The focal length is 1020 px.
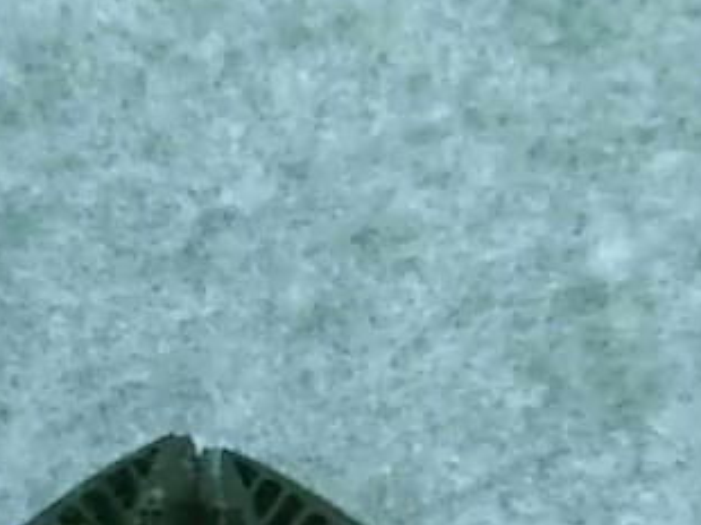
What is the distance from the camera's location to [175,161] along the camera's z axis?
0.425 feet

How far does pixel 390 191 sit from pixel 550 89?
23mm

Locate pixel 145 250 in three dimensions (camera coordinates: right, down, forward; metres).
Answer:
(-0.026, -0.002, 0.129)

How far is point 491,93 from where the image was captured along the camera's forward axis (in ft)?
0.425

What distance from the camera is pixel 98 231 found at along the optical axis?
0.129 meters

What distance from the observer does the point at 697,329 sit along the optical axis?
12.9cm

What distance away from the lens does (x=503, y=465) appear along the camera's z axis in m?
0.128

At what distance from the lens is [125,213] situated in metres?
0.129

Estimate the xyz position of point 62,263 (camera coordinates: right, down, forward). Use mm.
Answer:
(-37, 0, 129)

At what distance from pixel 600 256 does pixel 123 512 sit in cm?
6.5

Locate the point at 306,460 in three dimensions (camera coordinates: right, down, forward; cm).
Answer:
(-0.6, 2.5, 12.8)

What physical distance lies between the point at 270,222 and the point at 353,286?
0.52 inches

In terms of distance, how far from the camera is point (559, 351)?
12.9cm

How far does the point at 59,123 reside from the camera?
0.130 metres

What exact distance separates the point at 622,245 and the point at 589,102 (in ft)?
0.060

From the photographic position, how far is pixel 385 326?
0.423 feet

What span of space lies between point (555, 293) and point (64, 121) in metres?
0.066
